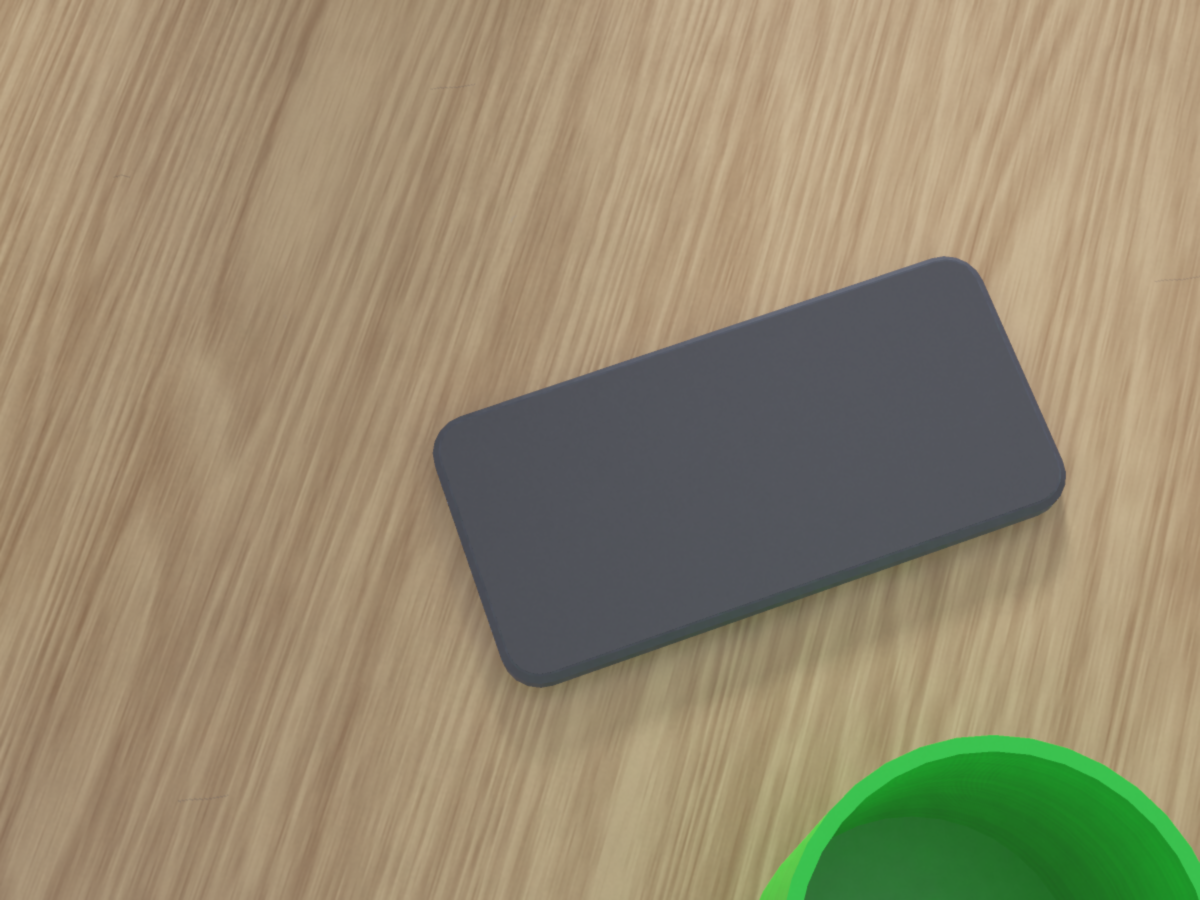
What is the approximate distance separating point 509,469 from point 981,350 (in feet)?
0.391

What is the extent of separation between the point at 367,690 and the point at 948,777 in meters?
0.146

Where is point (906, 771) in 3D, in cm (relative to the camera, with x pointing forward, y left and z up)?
(35.7, -5.5, -5.8)

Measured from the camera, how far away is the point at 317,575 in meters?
0.475

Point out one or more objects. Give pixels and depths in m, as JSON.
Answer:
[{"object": "phone", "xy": [745, 470], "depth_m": 0.474}]

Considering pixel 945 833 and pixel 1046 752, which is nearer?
pixel 1046 752

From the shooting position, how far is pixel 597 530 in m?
0.470

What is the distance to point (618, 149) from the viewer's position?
1.668 feet

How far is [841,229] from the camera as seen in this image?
1.646ft

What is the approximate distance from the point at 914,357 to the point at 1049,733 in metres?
0.096

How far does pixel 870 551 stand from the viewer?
1.536 feet

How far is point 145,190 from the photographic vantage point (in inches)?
19.90

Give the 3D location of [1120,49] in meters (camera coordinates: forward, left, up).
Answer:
(0.516, -0.136, 0.105)

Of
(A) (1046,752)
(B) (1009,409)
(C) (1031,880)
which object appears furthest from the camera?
(B) (1009,409)

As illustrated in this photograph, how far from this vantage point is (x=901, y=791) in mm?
399

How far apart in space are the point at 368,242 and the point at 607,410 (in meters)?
0.078

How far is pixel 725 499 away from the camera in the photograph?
1.549 ft
